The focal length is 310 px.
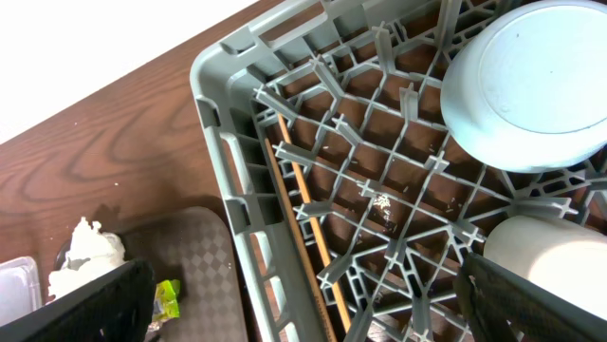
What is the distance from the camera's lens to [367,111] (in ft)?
0.987

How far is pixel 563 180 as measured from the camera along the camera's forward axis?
0.791 feet

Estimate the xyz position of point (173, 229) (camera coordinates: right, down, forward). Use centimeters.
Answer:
(-16.2, 7.6, 38.8)

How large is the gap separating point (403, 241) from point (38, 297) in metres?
0.537

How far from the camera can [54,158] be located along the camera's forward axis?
48.3 centimetres

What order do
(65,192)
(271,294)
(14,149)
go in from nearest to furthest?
(271,294), (65,192), (14,149)

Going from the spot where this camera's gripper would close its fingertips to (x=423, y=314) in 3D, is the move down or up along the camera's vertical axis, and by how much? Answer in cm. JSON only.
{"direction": "down", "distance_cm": 8.3}

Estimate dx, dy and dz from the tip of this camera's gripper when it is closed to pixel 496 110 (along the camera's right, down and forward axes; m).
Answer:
(0.124, -0.072, 0.098)

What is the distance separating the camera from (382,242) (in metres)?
0.294

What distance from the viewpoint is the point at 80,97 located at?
46.4 centimetres

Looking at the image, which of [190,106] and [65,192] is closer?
[190,106]

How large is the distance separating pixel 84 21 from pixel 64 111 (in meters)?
0.221

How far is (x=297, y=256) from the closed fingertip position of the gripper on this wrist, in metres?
0.217

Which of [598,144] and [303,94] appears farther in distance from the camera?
[303,94]

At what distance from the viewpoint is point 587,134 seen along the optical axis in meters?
0.176

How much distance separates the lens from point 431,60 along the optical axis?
291mm

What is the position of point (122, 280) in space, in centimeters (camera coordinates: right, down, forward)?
(-4.6, 2.9, 7.9)

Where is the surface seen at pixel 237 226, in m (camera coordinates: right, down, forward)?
(-0.051, 0.046, 0.249)

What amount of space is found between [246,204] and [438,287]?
0.605 ft

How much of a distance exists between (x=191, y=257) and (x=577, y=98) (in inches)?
15.18

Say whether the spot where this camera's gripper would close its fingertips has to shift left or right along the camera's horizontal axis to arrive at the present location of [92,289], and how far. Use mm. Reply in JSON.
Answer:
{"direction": "left", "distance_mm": 49}

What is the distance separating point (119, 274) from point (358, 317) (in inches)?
9.65

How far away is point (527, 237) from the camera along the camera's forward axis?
19.6 centimetres

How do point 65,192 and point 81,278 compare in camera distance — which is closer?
point 81,278

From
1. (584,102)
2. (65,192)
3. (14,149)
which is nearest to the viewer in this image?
(584,102)

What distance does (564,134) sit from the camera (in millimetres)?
180

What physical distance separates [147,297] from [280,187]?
233 mm
